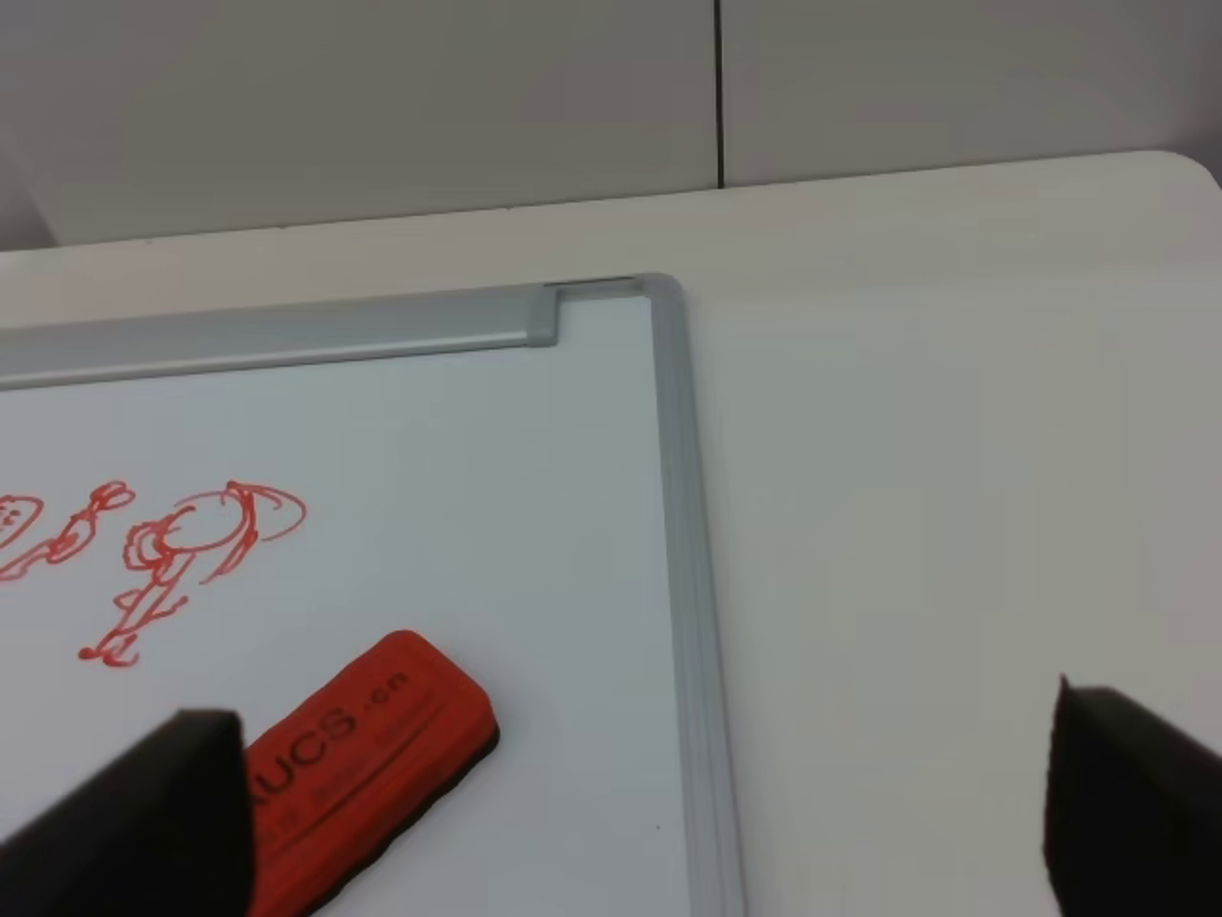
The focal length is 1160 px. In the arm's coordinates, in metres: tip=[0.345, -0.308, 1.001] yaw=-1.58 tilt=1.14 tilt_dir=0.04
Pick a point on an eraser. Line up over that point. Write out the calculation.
Eraser: at (342, 767)
Going straight down, the gripper lands: below the image
Gap right in the image ~ -0.115 m
Gap up in the image ~ 0.139 m
Image right, in the arm's axes = (cos(yaw), sin(yaw)) = (cos(-1.58), sin(-1.58)) = (-0.009, -1.000)
Image up, in the arm's axes = (-sin(yaw), cos(yaw)) = (1.000, -0.009)
Move = gap right * image right + gap up * image up = -0.115 * (-0.009, -1.000) + 0.139 * (1.000, -0.009) = (0.140, 0.114) m
Goal = tip + move = (0.345, -0.308) + (0.140, 0.114) = (0.485, -0.194) m
Distance to move = sqrt(0.140**2 + 0.114**2) = 0.181 m
Lined up before the move (within 0.02 m)? 0.181 >= 0.02, so no
